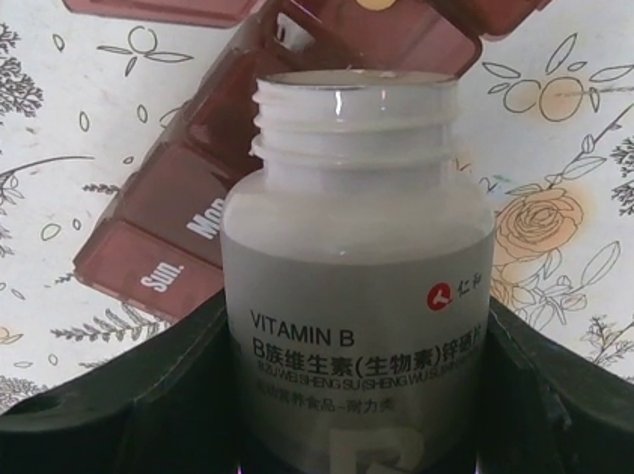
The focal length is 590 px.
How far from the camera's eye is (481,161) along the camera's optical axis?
0.517 ft

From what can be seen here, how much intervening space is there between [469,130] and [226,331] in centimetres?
8.1

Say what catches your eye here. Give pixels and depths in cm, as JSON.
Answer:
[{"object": "white plastic vitamin bottle", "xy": [359, 310], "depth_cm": 8.9}]

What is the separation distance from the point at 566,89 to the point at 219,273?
0.329ft

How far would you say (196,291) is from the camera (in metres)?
0.162

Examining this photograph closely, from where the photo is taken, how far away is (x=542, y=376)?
0.276ft

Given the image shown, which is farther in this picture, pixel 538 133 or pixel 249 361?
pixel 538 133

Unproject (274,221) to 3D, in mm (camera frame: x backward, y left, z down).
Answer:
(-92, 6, -2)

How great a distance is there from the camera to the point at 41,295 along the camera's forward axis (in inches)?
7.91

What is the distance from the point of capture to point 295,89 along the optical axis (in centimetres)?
8.8

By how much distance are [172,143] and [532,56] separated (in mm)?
87

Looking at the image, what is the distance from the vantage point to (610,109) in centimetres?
14.5

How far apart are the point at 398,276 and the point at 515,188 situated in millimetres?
90

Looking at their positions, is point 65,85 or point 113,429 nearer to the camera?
point 113,429

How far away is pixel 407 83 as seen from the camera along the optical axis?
8.8cm

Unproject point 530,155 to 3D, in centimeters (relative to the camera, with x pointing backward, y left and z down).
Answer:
(-15.5, -5.8, -2.2)

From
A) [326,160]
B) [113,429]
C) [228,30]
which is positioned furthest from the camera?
[228,30]

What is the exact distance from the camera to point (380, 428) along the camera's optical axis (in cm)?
9.6
